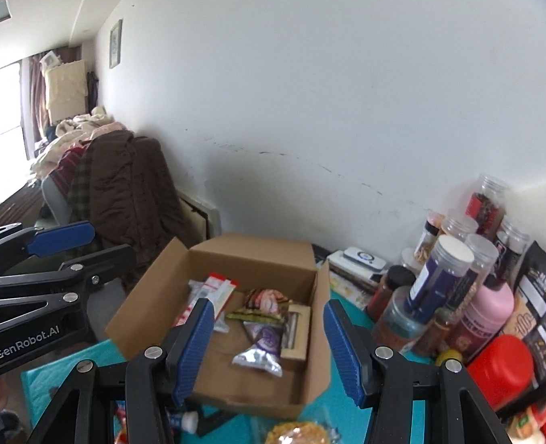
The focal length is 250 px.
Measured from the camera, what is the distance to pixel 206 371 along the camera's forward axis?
1.023 ft

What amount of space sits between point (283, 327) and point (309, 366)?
86 millimetres

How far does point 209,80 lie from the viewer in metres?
0.718

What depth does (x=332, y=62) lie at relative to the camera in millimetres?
447

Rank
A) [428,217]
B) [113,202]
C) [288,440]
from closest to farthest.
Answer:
1. [288,440]
2. [428,217]
3. [113,202]

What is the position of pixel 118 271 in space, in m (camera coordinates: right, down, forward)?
(-0.091, 0.028, 0.124)

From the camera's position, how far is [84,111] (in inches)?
75.18

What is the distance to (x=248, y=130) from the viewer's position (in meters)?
0.685

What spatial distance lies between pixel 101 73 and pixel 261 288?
2.574 meters

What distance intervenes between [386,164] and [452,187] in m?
0.143

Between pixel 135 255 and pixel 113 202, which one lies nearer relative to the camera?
pixel 135 255

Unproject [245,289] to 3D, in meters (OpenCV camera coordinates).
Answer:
(-0.052, 0.125, 0.448)

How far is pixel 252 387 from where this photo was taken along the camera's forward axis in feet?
0.980

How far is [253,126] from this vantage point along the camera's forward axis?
66.6cm

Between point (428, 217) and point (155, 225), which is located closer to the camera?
point (428, 217)

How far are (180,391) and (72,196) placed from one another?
770 mm

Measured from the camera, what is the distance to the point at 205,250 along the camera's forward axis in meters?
0.426

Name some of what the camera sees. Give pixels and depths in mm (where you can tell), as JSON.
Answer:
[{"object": "gold windowed carton", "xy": [294, 333], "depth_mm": 338}, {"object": "teal desk", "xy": [64, 369]}, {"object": "purple-and-silver pouch", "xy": [262, 345], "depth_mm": 305}]
